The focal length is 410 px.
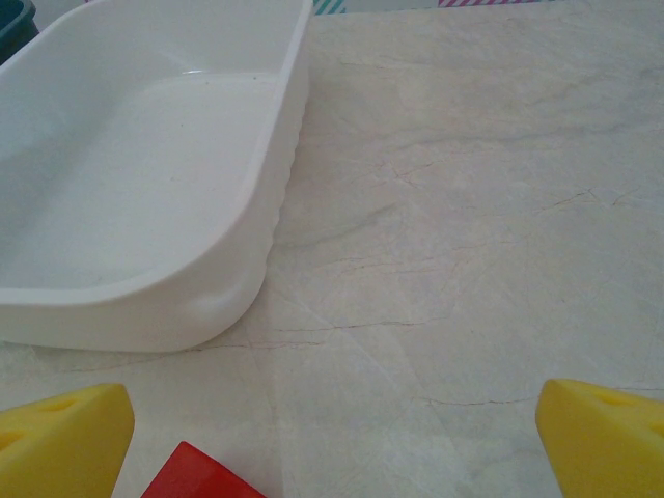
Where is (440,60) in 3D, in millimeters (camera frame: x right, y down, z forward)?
(85, -142, 304)

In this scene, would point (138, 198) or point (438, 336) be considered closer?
point (438, 336)

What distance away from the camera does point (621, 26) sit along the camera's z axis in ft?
1.02

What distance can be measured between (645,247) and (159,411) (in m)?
0.23

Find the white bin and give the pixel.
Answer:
[145, 176]

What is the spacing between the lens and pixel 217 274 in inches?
5.49

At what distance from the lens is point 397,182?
22.8cm

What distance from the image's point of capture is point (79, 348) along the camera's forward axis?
16.8cm

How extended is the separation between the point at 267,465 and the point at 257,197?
0.315 ft

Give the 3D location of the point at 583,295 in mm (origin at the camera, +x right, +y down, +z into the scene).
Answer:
(111, 19, 174)

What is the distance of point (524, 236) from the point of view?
0.20m

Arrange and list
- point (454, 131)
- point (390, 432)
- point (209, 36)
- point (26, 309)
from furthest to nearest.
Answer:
1. point (209, 36)
2. point (454, 131)
3. point (390, 432)
4. point (26, 309)

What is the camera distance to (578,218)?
20.0 cm

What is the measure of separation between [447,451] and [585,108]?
22.9cm

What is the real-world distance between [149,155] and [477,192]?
20.1cm

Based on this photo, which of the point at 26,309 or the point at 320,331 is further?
the point at 320,331

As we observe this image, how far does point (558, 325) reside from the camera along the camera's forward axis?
0.17m

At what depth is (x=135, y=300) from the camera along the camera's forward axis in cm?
12.3
